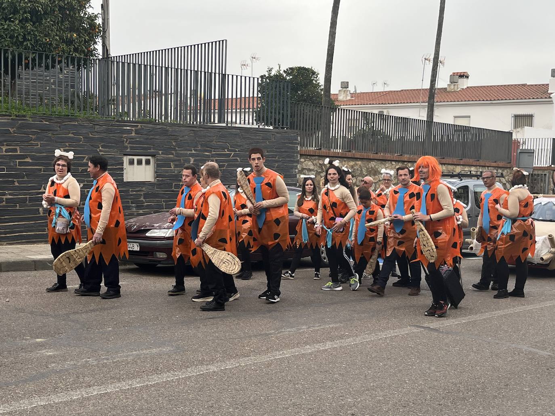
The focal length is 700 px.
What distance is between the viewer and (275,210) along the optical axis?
8.34 metres

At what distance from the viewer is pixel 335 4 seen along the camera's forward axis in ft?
83.2

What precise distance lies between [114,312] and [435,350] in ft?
11.3

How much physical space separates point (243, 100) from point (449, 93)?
44489 mm

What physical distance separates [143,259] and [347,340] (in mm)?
4857

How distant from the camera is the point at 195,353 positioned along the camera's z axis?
19.3ft

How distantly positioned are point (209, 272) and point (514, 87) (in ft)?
181

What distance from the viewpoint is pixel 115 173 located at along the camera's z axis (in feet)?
50.7

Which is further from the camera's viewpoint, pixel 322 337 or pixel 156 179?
pixel 156 179

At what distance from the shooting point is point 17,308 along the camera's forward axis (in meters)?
7.70

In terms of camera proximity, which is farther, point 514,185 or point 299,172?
point 299,172

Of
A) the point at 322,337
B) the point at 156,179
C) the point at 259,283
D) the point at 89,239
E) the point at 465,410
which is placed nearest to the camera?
the point at 465,410

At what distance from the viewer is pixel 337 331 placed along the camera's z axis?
6.93 m

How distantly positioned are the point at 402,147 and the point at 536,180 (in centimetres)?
1281

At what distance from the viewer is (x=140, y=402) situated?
14.9 feet

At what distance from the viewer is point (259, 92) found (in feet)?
60.5

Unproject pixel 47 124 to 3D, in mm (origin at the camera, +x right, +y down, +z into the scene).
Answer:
(-4703, -1707, 14320)

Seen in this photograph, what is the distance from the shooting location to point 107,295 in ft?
27.7

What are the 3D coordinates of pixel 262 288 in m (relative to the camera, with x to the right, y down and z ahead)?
(-0.21, 1.11, 9.62)

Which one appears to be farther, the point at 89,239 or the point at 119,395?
the point at 89,239

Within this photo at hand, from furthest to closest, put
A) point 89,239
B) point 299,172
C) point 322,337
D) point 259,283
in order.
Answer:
point 299,172 > point 259,283 > point 89,239 > point 322,337

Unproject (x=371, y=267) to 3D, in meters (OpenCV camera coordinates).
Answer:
(1.33, 0.84, 9.87)

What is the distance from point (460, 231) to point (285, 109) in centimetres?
1161
